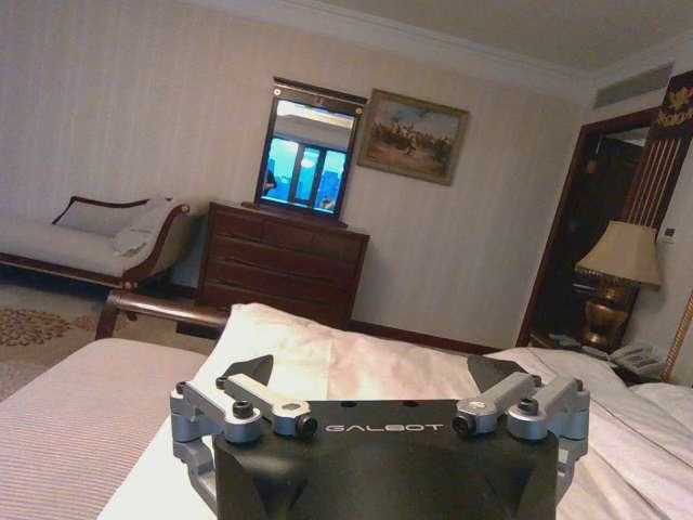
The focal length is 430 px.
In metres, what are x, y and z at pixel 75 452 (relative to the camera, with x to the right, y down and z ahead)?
(-0.606, 0.418, 0.943)

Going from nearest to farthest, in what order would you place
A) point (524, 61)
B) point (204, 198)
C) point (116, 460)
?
point (116, 460) → point (204, 198) → point (524, 61)

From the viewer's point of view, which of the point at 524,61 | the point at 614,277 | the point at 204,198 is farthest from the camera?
the point at 524,61

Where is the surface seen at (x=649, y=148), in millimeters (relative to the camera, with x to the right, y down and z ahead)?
(1824, -699, 2561)

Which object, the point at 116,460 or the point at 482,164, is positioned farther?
the point at 482,164

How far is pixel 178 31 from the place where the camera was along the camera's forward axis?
3.105 metres

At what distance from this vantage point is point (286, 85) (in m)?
3.142

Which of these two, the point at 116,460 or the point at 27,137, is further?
the point at 27,137

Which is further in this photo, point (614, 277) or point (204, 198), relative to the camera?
point (204, 198)

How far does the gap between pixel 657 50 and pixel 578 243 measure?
52.59 inches

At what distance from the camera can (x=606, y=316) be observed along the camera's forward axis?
2315 millimetres

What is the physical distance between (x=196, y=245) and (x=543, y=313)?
2.802 m

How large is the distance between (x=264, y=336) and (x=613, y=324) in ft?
6.451

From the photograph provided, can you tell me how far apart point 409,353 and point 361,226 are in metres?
2.023

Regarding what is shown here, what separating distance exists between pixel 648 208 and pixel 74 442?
9.577 feet

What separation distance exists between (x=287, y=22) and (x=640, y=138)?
263.9 centimetres

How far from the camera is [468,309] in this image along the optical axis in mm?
3615

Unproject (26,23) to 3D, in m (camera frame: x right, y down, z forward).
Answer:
(-2.284, -1.717, 3.033)

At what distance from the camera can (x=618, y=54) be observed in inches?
114.11

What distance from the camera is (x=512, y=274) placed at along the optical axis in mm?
3584

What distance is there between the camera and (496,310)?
3629 millimetres

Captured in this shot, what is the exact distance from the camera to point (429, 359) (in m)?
1.558

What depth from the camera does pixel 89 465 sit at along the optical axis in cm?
91.5
